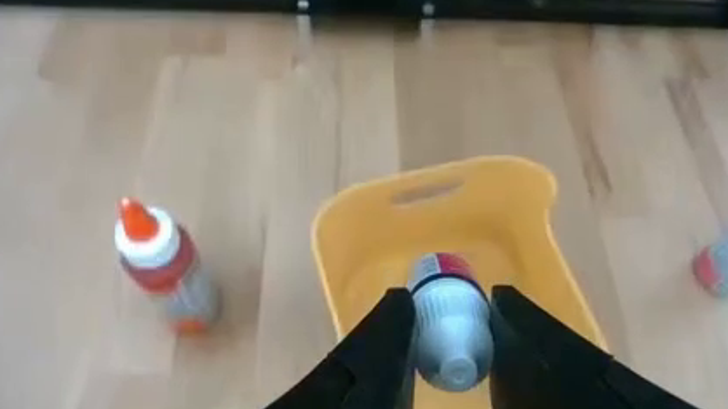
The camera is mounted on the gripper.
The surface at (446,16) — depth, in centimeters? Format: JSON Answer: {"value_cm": 50.4}
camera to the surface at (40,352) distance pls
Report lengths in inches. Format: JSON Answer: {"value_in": 13.3}
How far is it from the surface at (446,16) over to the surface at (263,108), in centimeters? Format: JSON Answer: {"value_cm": 18.9}
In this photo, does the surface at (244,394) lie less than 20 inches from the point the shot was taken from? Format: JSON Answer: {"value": true}
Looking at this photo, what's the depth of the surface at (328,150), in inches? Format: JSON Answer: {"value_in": 16.8}
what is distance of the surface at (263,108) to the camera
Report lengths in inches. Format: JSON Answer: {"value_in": 17.6}
